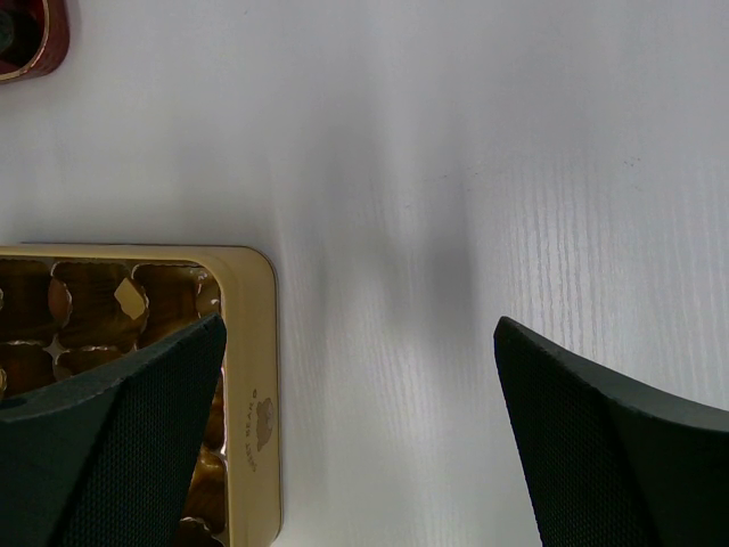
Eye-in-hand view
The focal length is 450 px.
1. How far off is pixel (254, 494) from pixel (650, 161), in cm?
24.6
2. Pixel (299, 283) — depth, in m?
0.241
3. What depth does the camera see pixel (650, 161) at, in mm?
202
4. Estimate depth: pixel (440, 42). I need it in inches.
8.4
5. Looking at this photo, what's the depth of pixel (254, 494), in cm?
22.0
